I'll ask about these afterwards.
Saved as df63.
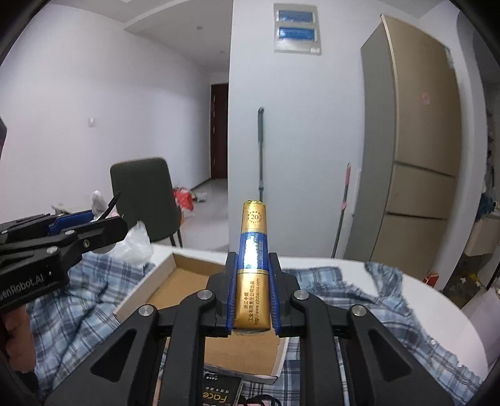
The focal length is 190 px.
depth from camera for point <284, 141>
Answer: 1.212 m
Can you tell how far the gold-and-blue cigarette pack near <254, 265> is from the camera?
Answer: 0.101 m
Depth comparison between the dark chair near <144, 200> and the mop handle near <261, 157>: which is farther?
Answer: The mop handle
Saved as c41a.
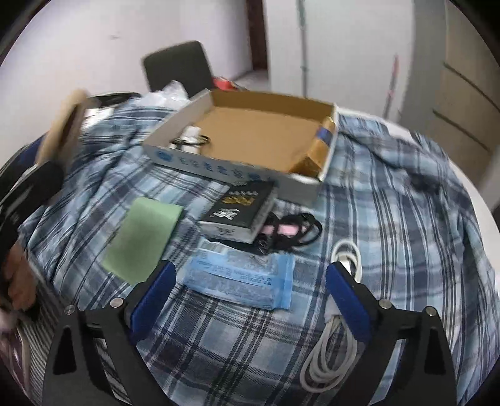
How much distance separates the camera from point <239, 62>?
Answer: 2.801 m
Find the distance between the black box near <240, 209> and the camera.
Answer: 0.148 m
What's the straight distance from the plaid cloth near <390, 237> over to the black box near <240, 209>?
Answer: 0.144 m
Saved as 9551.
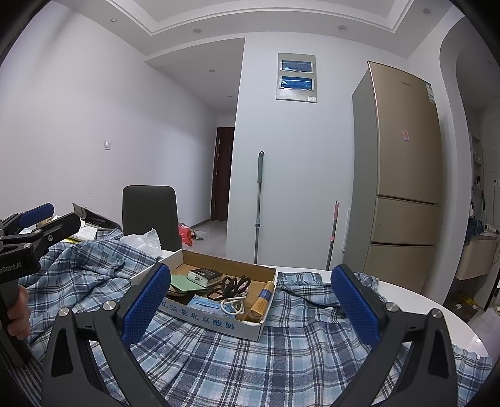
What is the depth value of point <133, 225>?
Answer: 1.020 m
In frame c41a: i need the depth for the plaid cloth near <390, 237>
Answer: 0.145 m
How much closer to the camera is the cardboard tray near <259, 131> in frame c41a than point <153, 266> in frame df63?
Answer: 0.075 m
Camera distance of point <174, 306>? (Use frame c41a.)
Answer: 0.137 m
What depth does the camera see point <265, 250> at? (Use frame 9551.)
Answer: 1.479 m
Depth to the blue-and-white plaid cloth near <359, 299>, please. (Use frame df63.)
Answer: 0.253 m
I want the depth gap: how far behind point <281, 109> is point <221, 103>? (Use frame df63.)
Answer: 2.483 m
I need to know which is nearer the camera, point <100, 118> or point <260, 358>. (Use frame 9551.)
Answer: Point <260, 358>
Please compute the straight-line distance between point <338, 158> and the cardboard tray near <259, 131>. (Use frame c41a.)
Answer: 0.123 m
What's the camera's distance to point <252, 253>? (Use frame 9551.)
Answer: 1.504 m
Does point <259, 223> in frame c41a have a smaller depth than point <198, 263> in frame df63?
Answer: Yes
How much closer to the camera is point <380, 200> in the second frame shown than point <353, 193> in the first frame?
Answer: 1.043 m
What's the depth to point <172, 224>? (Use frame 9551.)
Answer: 1.175 m
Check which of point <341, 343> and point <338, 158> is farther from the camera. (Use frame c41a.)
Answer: Point <338, 158>
